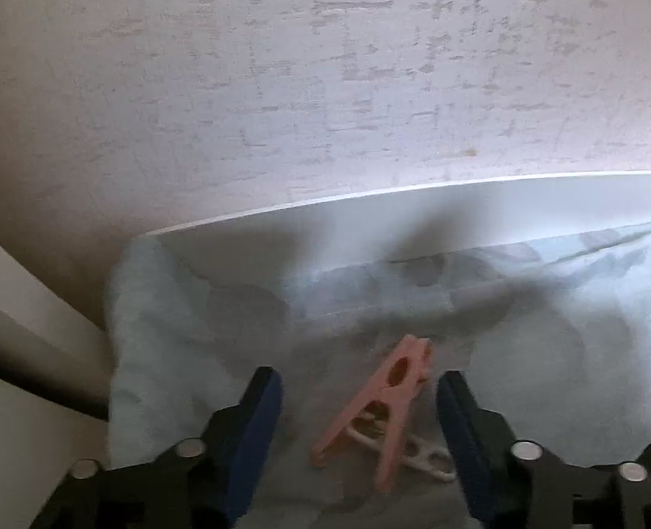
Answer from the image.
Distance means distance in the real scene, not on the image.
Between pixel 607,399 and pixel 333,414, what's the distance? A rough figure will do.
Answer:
Looks like 124 mm.
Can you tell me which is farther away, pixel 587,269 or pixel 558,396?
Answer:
Pixel 587,269, I'd say.
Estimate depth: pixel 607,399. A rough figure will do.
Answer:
Pixel 607,399 sits about 126 mm away.
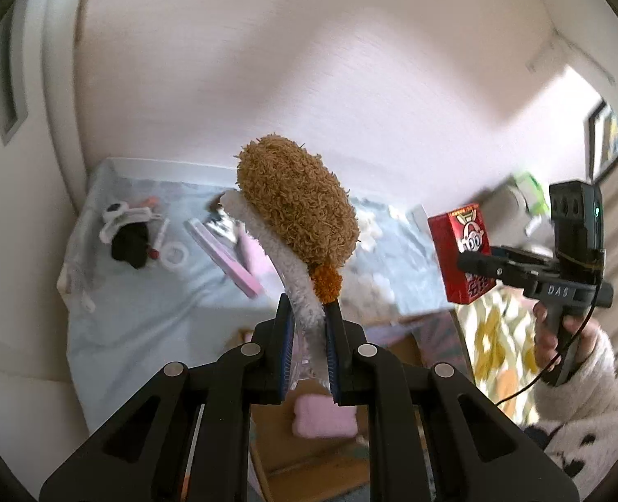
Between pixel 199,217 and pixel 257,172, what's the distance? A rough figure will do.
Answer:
Looks like 281 mm.
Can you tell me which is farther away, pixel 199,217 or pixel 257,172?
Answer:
Pixel 199,217, I'd say.
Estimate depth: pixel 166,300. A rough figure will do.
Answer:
Pixel 166,300 sits about 264 mm away.
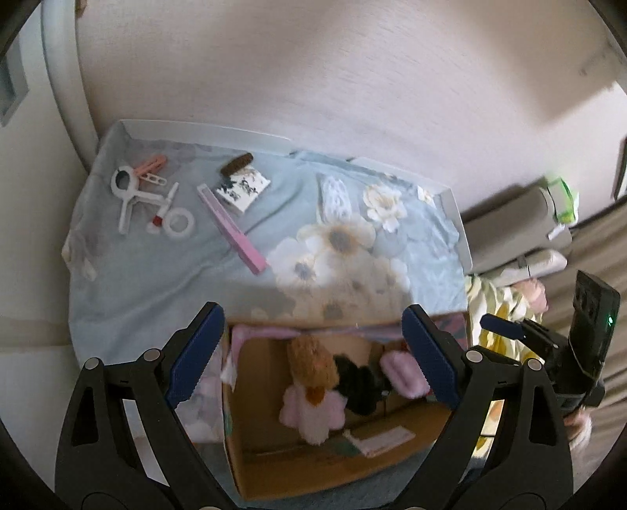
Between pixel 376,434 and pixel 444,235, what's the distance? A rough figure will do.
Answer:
Looks like 411 mm.
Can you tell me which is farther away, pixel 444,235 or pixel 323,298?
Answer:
Pixel 444,235, I'd say.
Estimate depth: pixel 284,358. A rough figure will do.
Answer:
Pixel 284,358 sits about 272 mm away.
